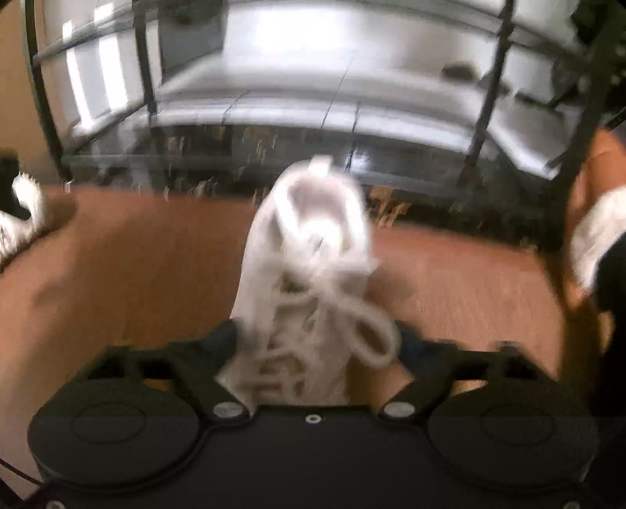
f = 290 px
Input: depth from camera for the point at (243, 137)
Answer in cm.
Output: Around 49.5 cm.
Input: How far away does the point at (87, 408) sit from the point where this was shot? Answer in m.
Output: It's roughly 0.043 m from the lens.
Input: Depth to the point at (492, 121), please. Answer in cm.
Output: That's 67.1 cm.
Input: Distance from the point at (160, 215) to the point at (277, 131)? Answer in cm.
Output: About 27.9 cm apart.
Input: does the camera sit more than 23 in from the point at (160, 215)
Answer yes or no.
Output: No.
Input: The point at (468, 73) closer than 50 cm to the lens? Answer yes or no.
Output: No.
